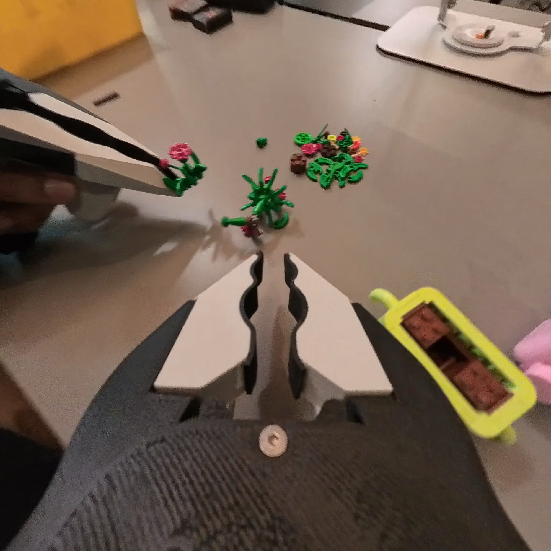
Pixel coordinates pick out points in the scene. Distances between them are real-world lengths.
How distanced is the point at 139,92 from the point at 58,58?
0.449 feet

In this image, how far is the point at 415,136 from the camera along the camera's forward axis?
0.825 ft

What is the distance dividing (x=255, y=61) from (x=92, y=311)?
37.4 cm

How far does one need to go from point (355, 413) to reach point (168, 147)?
291 millimetres

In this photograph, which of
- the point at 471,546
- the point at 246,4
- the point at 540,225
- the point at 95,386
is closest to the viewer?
the point at 471,546

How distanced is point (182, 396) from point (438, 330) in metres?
0.12

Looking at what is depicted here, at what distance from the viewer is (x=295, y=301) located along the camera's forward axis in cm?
10.7

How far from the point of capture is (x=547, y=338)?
0.423 feet

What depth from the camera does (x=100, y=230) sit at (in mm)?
207

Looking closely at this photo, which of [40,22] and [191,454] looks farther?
[40,22]

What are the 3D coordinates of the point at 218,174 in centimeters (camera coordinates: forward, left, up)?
(23.4, 5.6, 9.9)

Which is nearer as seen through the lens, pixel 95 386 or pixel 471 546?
pixel 471 546

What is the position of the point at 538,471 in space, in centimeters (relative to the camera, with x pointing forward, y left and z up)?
(12.7, -14.1, -10.5)

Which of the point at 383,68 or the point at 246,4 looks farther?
the point at 246,4

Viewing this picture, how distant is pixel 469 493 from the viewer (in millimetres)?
46

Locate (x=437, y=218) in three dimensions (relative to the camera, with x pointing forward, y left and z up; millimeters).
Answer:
(204, -138, 49)

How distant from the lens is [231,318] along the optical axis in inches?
3.39

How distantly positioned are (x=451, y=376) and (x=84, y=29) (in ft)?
1.82

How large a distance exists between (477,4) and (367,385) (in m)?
0.64

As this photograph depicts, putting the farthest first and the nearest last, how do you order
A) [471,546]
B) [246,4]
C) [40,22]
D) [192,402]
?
[246,4]
[40,22]
[192,402]
[471,546]

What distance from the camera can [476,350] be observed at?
0.385ft

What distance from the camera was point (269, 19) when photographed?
0.39 meters

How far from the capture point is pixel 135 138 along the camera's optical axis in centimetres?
26.1
